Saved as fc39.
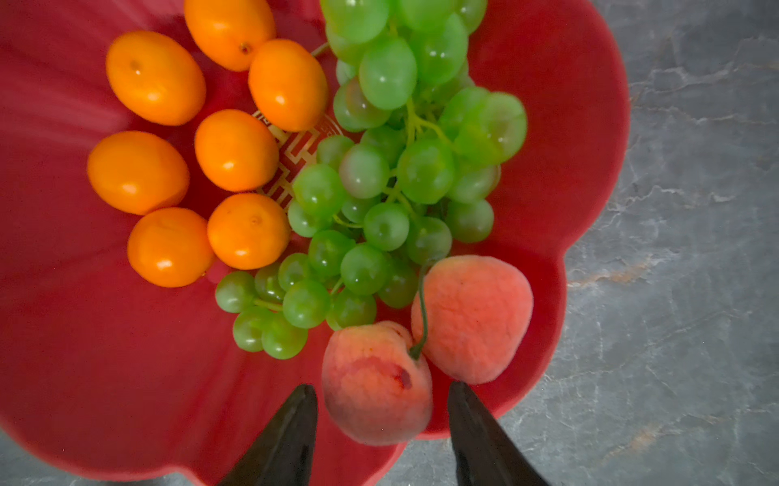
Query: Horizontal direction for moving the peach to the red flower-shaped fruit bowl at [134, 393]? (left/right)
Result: left
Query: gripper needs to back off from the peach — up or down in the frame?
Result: down
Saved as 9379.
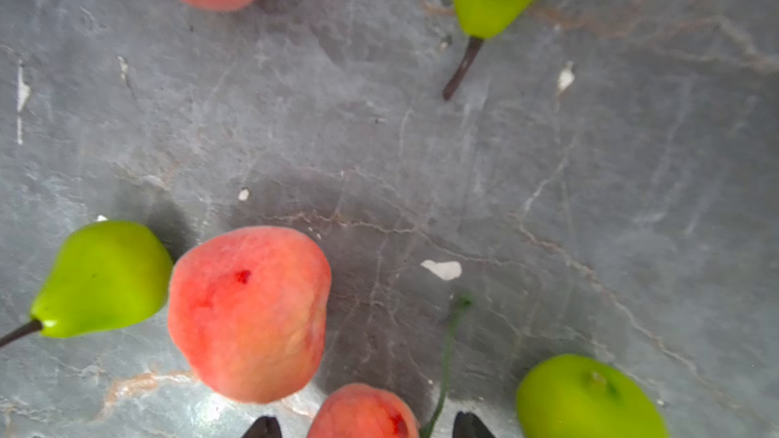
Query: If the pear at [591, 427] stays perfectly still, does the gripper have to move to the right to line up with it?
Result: yes
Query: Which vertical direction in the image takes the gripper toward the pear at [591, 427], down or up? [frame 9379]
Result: up
